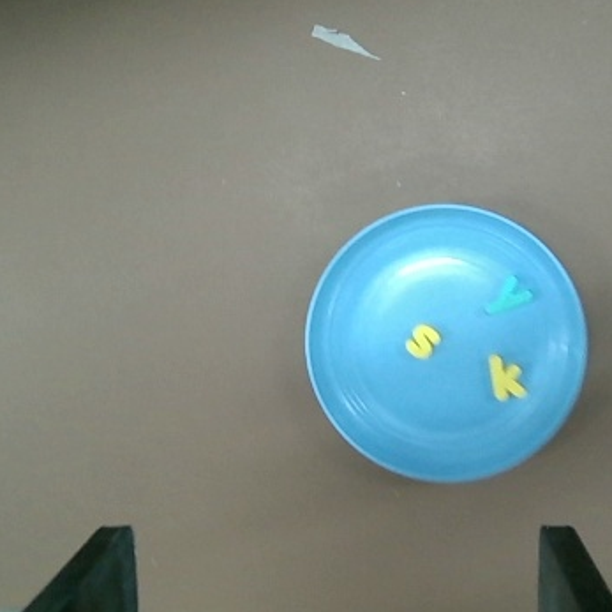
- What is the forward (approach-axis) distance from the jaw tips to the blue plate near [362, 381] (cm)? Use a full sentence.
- The gripper's remaining advance to be level with the blue plate near [362, 381] is 33.6 cm.
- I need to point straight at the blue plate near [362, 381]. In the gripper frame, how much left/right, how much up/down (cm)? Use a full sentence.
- The alignment correction needed for the blue plate near [362, 381] in the gripper's frame is 0.5 cm to the left and 4.0 cm down.
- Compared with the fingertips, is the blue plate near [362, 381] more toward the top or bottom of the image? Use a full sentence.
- The blue plate near [362, 381] is nearer the top of the image than the fingertips.
